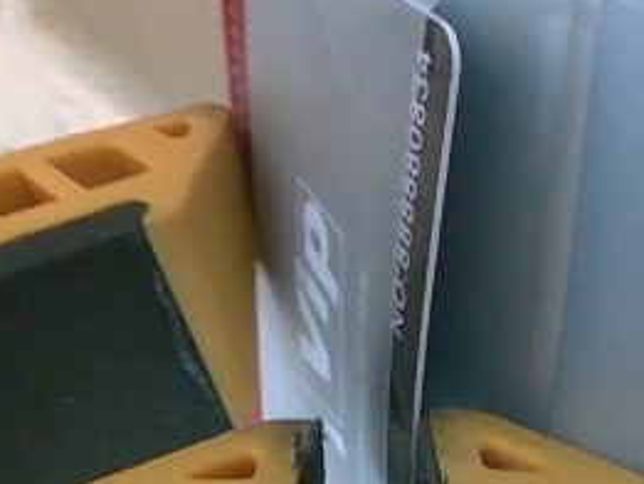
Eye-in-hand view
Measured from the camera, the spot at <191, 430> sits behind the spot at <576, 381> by 3.0cm.
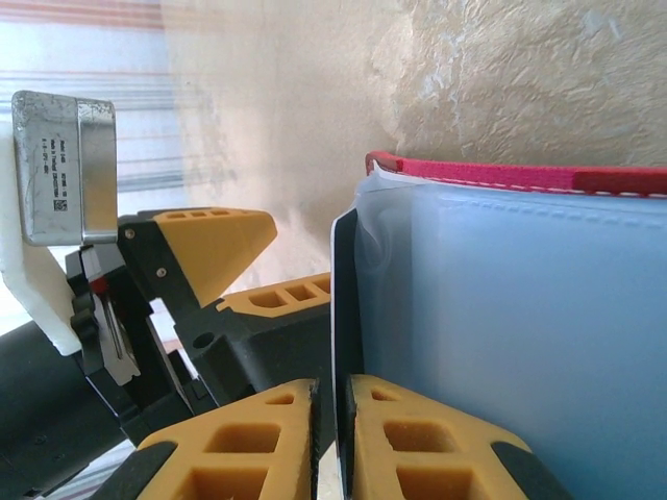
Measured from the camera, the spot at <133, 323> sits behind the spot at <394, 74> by 2.4cm.
